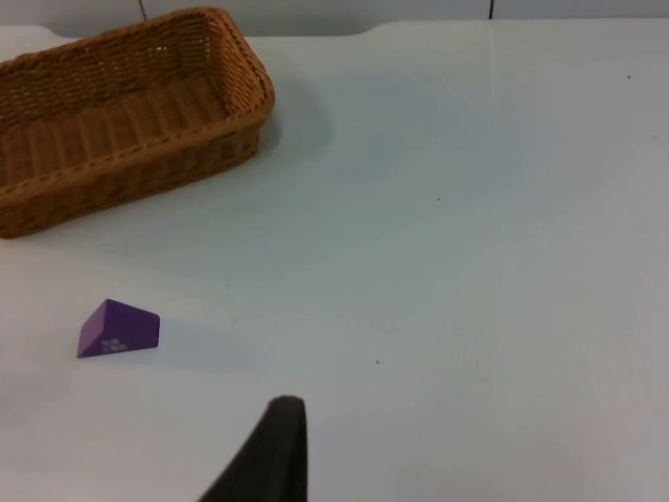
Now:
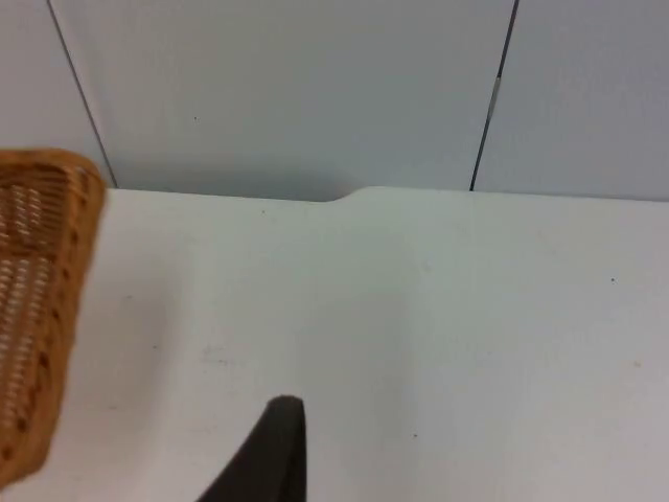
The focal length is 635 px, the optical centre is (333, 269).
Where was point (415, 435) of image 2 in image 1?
[439, 198]
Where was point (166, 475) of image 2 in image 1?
[208, 233]
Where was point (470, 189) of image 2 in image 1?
[489, 18]
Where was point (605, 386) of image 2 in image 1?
[624, 154]
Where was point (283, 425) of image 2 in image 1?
on the gripper
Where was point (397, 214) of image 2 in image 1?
[420, 42]
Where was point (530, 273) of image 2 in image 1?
[550, 77]
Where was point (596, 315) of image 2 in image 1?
[615, 104]
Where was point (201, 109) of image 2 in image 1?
out of view
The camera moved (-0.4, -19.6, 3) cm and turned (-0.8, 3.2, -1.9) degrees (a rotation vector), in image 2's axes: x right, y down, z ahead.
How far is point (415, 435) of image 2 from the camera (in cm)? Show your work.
Match in image 1: (439, 198)
Lens distortion: small
Corrected for the turn = (439, 198) rotated by (0.8, -3.2, 1.9) degrees = (405, 193)
Parallax in y = 193 - 435 = -242 px
Pixels from centre = 193 - 269 = -76 px
Depth = (focal length * move down - pixels from centre * move ahead) / parallax = (635 * (-19.6) - (-76) * 3) / (-242) = (-12446 - (-228)) / (-242) = -12218 / (-242) = 50.5 cm
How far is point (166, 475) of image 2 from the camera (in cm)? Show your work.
Match in image 1: (208, 233)
Lens distortion: small
Corrected for the turn = (208, 233) rotated by (0.8, -3.2, 1.9) degrees = (172, 219)
Parallax in y = 219 - 475 = -256 px
Pixels from centre = 219 - 269 = -50 px
Depth = (focal length * move down - pixels from centre * move ahead) / parallax = (635 * (-19.6) - (-50) * 3) / (-256) = (-12446 - (-150)) / (-256) = -12296 / (-256) = 48.0 cm
